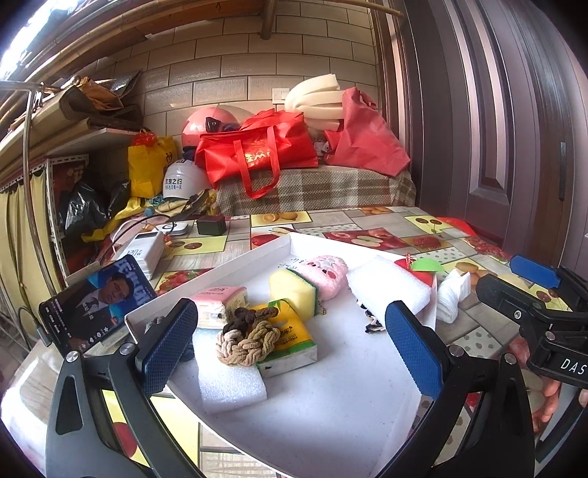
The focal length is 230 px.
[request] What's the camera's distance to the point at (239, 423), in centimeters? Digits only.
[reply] 12.4
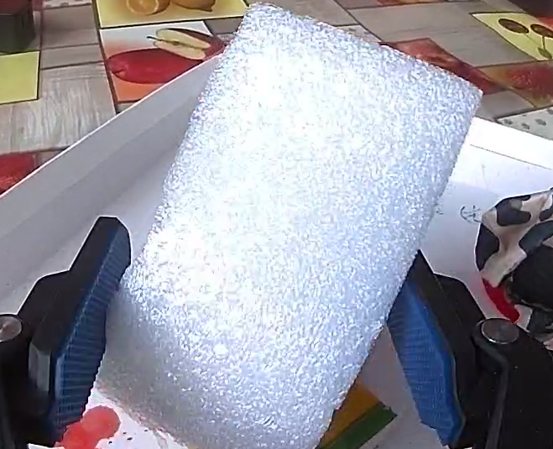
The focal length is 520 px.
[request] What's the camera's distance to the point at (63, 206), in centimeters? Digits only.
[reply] 21.6
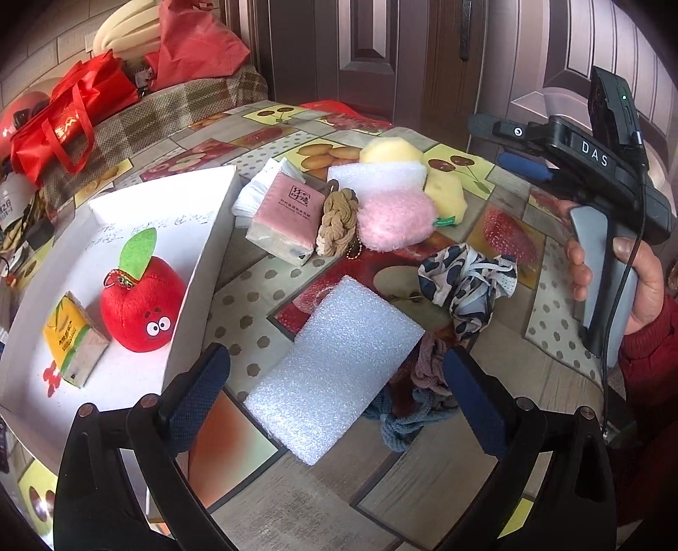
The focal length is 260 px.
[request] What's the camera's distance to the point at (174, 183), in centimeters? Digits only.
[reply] 25.5
